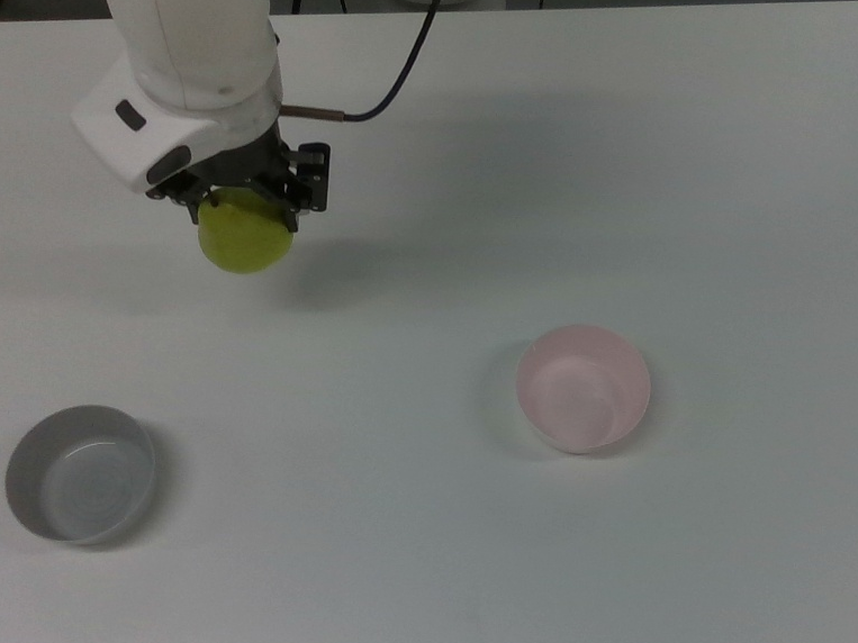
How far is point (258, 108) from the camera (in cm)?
62.8
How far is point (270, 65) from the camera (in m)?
0.615
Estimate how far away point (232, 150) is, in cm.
66.3
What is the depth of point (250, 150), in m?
0.673
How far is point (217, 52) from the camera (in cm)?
55.8
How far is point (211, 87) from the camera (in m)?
0.588
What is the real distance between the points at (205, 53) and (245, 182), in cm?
18.4
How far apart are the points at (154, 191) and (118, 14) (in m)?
0.236
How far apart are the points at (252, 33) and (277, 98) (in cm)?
8.2
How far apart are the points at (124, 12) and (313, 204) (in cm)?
25.7
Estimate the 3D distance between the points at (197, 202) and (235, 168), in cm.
12.5
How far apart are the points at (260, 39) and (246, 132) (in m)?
0.071
